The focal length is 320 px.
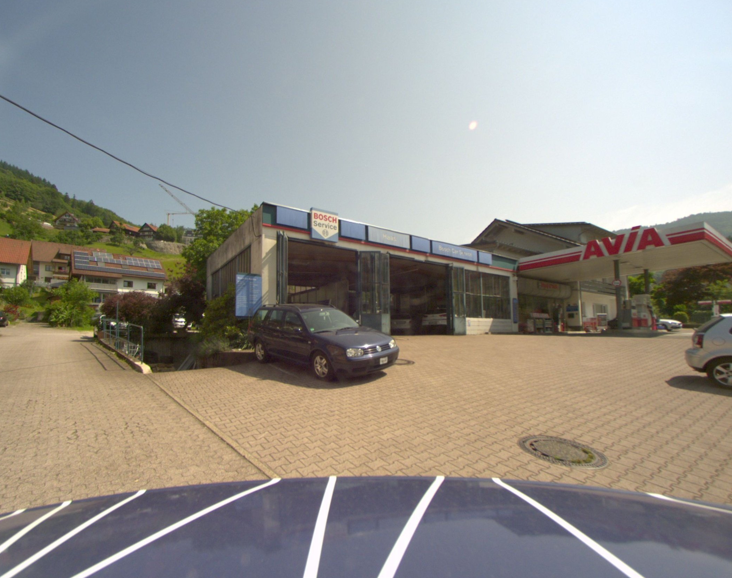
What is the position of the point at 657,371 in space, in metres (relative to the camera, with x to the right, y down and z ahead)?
(7.14, 2.09, 8.56)

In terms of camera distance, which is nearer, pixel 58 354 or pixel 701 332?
pixel 701 332

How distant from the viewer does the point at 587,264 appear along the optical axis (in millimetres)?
20035

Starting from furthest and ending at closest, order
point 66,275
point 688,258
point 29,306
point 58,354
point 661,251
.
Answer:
point 66,275, point 29,306, point 688,258, point 661,251, point 58,354

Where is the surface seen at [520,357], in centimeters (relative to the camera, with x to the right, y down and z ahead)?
(469, 214, 1022)

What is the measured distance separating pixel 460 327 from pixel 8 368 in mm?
17419

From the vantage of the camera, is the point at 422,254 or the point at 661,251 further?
the point at 661,251

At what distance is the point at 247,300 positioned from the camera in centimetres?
1053

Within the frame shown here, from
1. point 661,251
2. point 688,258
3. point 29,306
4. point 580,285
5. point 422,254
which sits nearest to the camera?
point 422,254

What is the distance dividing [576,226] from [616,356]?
69.8 feet

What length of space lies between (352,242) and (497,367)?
7.72m

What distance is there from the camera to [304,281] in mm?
23194

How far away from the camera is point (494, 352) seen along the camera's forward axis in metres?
11.0

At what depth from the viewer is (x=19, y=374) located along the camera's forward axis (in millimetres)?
6659

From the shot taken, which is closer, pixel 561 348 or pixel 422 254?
pixel 561 348

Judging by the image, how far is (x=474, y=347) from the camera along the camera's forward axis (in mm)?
12287

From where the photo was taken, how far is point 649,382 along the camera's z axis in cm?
739

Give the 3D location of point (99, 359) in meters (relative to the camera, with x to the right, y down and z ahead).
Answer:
(-8.63, 2.24, 9.22)

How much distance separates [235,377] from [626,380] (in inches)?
346

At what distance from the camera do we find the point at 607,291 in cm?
3319

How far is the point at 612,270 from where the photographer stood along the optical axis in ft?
72.8

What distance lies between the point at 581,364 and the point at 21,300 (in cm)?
6022

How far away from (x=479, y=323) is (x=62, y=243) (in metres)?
99.8
